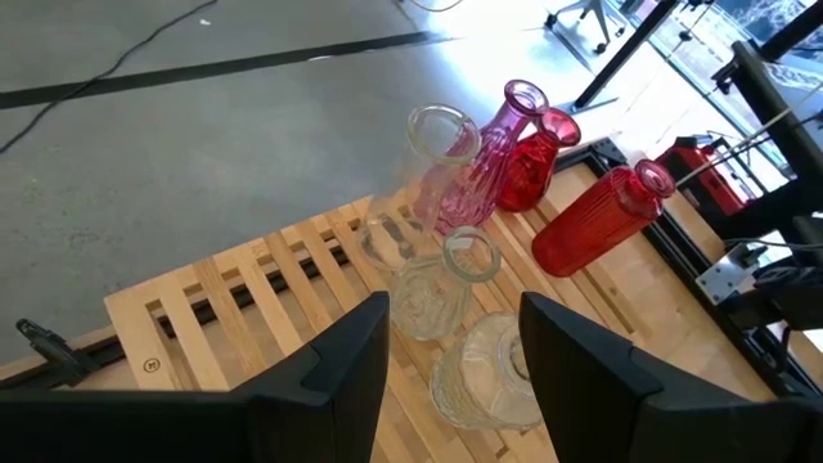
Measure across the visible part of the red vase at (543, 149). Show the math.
Physical size ≈ 11.1 cm
Edges: (503, 209), (567, 114)
Apparent size = √((567 - 503)² + (209 - 114)²) = 115 px
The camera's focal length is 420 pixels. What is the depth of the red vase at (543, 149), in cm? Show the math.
Depth = focal length × physical size / apparent size = 420 × 11.1 / 115 = 40.5 cm
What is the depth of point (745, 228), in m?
0.94
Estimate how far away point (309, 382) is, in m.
0.06
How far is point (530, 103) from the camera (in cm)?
29.0
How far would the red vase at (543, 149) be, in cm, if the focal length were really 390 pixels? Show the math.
Depth = focal length × physical size / apparent size = 390 × 11.1 / 115 = 37.6 cm
